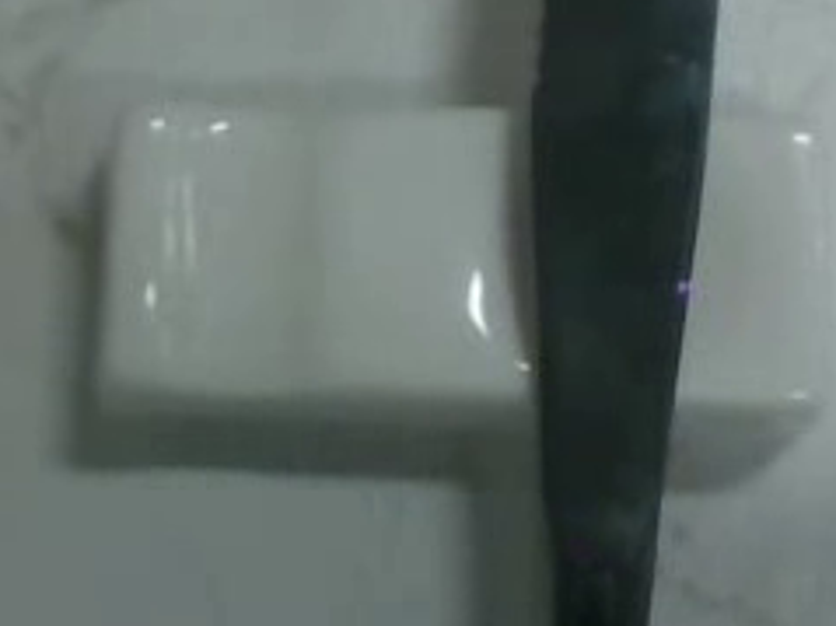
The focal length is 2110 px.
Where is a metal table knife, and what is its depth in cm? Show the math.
Location: (620, 106)
Edges: (537, 302), (684, 315)
Size in the image = sqrt((684 - 537)**2 + (315 - 302)**2) = 148 px
Physical size ~ 1.5 cm
Distance from the camera = focal length * physical size / size in the image = 2110 * 1.5 / 148 = 21.4 cm
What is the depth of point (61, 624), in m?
0.230
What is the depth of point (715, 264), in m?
0.218
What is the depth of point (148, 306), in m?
0.220
